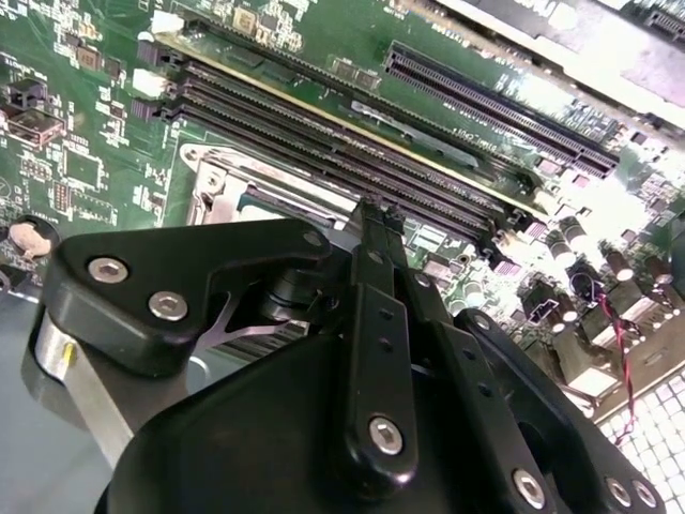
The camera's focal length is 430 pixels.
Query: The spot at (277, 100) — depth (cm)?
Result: 15.4 centimetres
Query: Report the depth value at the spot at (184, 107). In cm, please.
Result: 15.9 centimetres
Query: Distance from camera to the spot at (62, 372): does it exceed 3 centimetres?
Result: yes
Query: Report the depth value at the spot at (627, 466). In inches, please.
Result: 3.3 inches
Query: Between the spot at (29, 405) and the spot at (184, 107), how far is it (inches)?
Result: 6.1 inches
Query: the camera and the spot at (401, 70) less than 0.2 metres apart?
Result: yes
